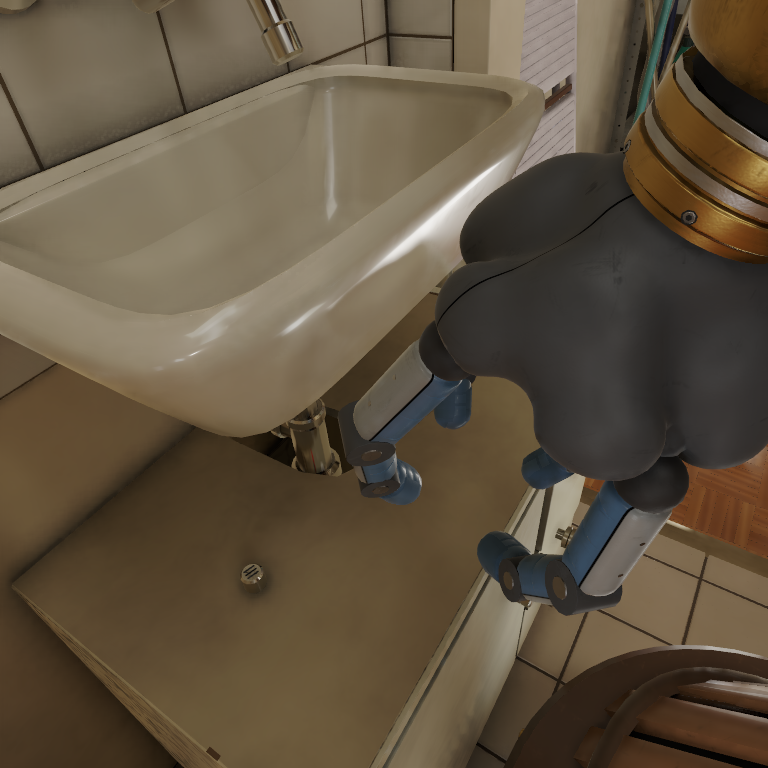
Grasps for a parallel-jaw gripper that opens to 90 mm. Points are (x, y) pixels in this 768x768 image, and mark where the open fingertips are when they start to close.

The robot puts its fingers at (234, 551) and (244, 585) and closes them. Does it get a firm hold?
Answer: No

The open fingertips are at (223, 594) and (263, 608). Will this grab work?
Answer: No

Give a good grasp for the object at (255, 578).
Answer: [[233, 592], [276, 571]]

